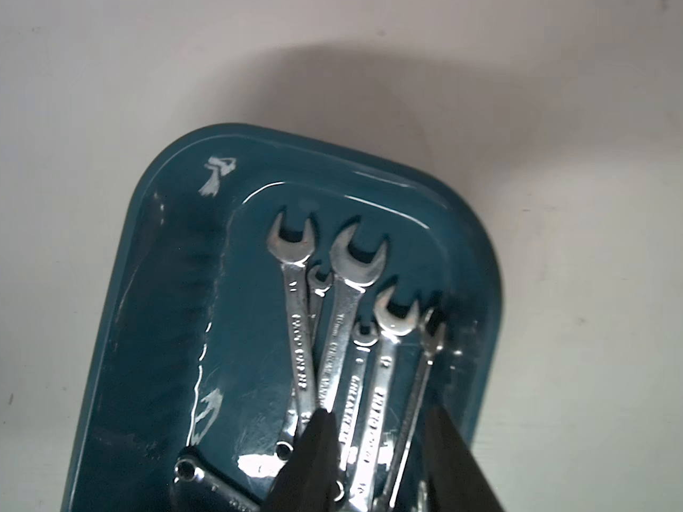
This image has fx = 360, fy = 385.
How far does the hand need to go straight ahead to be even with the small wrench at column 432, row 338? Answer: 90 mm from the fingertips.
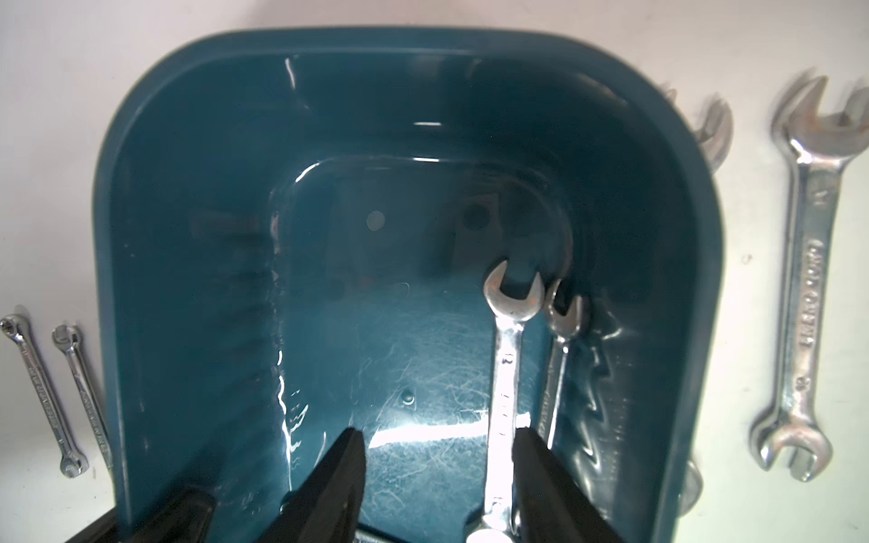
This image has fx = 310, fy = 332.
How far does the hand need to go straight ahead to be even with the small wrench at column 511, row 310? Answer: 53 mm from the fingertips.
